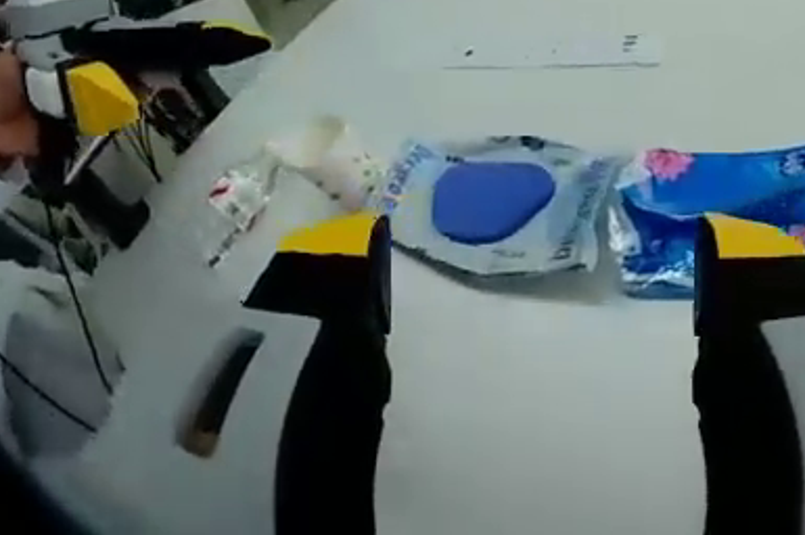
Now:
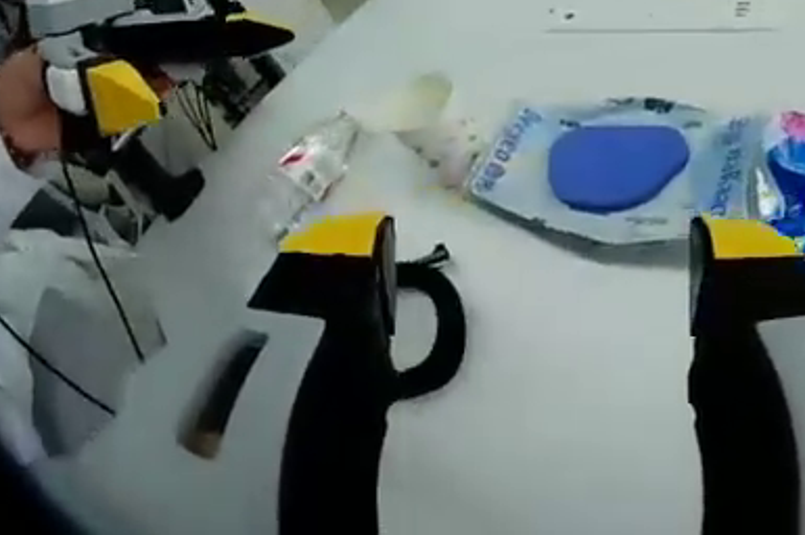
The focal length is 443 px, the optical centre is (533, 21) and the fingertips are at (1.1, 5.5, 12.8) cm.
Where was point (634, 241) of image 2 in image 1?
[496, 271]
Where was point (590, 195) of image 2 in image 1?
[465, 228]
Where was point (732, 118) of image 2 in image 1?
[595, 157]
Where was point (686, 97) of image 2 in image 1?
[560, 135]
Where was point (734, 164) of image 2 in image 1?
[589, 202]
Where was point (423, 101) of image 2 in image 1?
[319, 140]
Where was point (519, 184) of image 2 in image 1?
[406, 217]
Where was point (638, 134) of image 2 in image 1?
[510, 171]
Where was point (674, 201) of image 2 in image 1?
[534, 236]
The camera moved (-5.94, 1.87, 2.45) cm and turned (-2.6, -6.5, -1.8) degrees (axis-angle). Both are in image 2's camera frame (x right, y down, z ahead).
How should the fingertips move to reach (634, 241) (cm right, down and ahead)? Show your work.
Match in image 1: (496, 271)
Lens distortion: too large to triangulate
Depth ~ 23.1 cm
Right of the camera ~ 5.9 cm
Down from the camera ~ 12.9 cm
From the fingertips = (right, down, depth) - fingertips = (5.9, 12.9, 23.1) - (1.1, 5.5, 12.8) = (4.8, 7.4, 10.3) cm
Between the fingers? no
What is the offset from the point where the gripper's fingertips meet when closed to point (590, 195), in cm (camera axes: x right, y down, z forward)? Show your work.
Match in image 1: (465, 228)
Lens distortion: too large to triangulate
Depth ~ 27.7 cm
Right of the camera ~ 3.8 cm
Down from the camera ~ 11.6 cm
From the fingertips = (right, down, depth) - fingertips = (3.8, 11.6, 27.7) - (1.1, 5.5, 12.8) = (2.7, 6.1, 14.9) cm
Between the fingers? no
